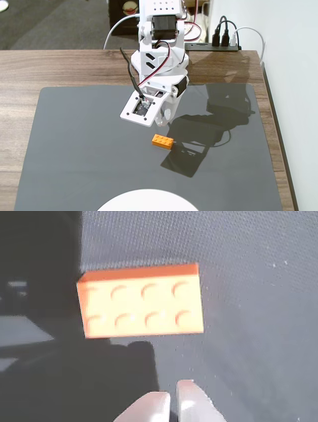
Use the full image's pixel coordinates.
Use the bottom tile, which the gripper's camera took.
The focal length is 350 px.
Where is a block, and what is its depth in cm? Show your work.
Location: (139, 302)
Endpoints: (80, 304), (200, 298)
Apparent span = sqrt((200 - 80)**2 + (304 - 298)**2) = 120 px
Physical span ~ 2.9 cm
Depth = focal length * physical span / apparent span = 350 * 2.9 / 120 = 8.5 cm
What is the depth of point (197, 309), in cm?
8.4
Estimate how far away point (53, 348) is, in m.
0.10
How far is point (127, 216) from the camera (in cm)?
9.1
